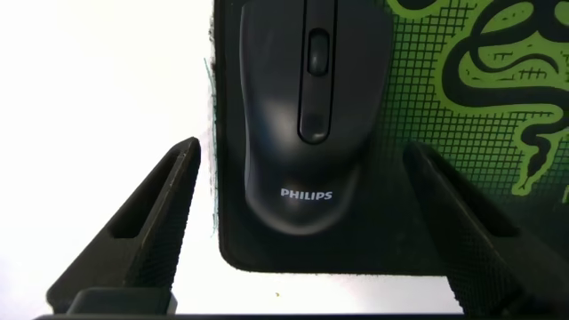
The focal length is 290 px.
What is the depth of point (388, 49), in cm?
10.1
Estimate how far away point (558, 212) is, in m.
0.156
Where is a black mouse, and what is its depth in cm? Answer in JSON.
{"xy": [315, 52], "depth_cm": 9.5}
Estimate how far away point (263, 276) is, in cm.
17.1
